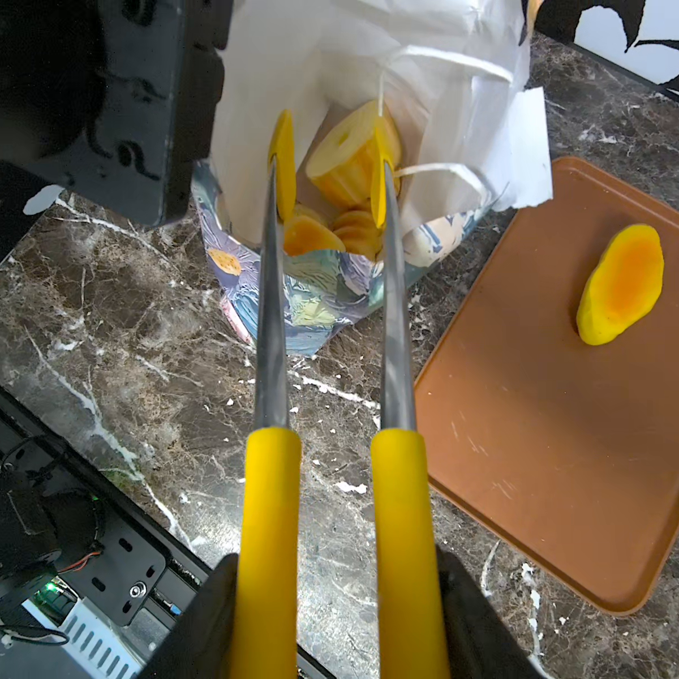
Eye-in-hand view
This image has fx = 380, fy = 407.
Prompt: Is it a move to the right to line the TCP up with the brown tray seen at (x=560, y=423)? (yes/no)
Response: Yes

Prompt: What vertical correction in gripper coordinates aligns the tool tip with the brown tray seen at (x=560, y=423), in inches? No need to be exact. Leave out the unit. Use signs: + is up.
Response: -6

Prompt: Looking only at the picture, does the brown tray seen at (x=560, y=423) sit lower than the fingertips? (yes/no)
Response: No

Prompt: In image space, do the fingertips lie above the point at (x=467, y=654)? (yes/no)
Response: Yes

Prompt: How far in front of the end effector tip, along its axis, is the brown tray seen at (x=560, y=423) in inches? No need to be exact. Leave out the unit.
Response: 10

